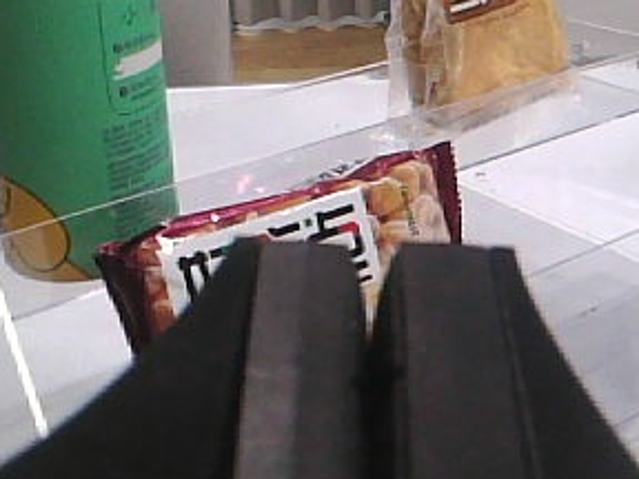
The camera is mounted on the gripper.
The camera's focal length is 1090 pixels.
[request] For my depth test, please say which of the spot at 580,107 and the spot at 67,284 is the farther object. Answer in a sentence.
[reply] The more distant is the spot at 580,107.
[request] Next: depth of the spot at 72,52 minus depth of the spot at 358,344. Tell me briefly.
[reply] 0.264 meters, approximately.
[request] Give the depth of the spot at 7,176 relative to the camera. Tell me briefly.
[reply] Close to 0.387 meters.
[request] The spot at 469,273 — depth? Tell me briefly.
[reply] 0.108 meters.
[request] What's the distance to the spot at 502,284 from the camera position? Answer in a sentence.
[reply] It's 0.106 meters away.
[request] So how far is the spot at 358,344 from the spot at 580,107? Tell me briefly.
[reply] Straight line: 0.436 meters.
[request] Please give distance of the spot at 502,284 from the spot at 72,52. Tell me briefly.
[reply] roughly 0.284 meters
